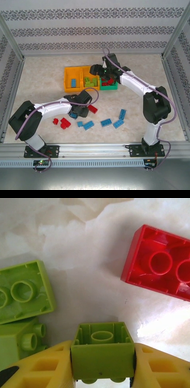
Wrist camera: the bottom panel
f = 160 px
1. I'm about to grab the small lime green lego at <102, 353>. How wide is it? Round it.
3 cm
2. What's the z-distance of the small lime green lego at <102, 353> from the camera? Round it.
8 cm
